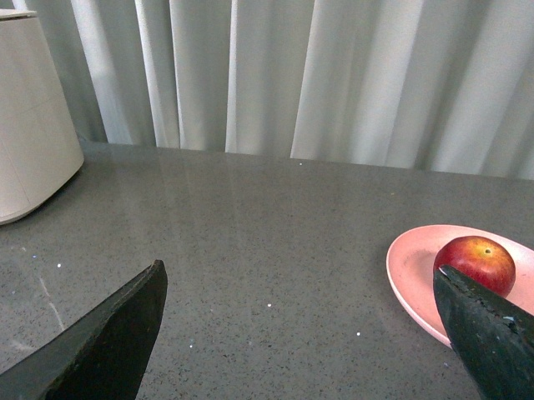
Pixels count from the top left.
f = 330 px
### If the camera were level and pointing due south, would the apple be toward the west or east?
west

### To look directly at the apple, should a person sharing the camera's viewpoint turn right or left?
right

